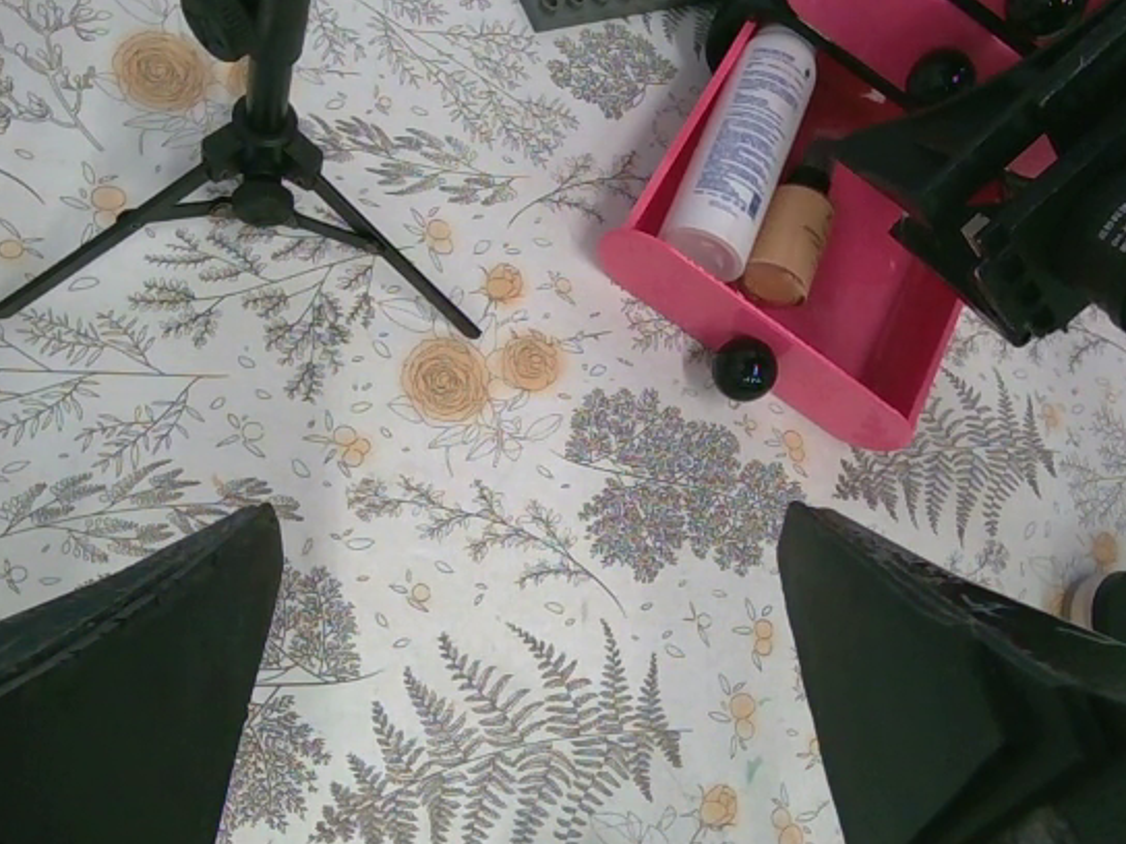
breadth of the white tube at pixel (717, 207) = 3.9 cm.
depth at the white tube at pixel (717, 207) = 40.5 cm.
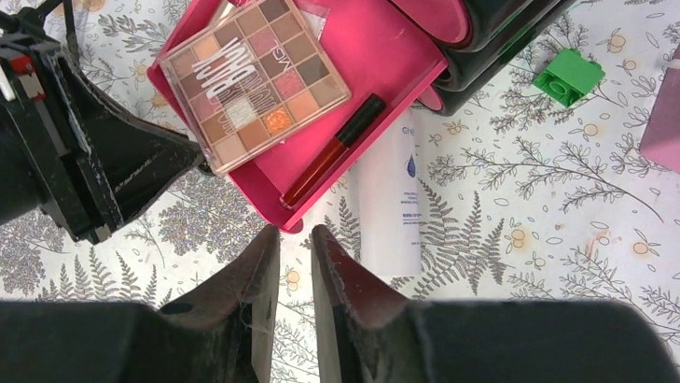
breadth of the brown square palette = 10.5 cm.
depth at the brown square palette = 28.0 cm.
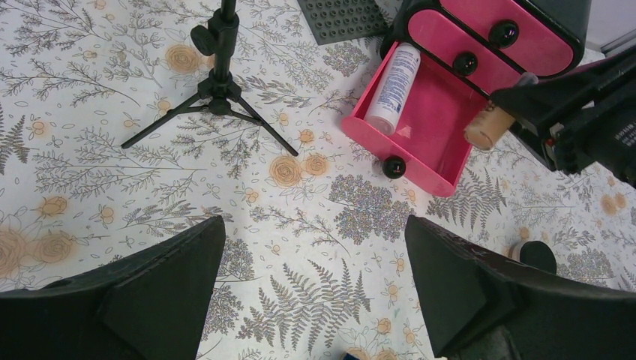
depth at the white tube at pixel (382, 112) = 40.3 cm.
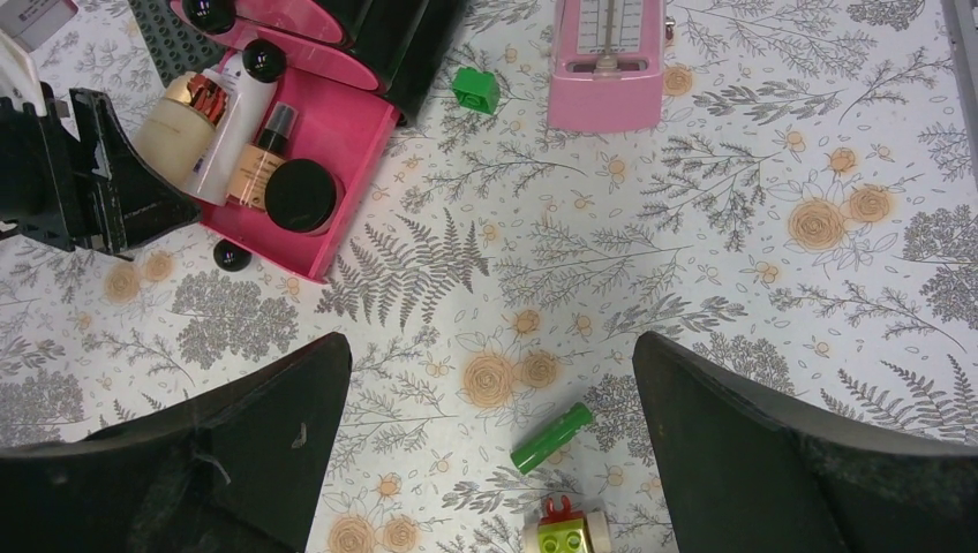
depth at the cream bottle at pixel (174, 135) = 36.9 cm.
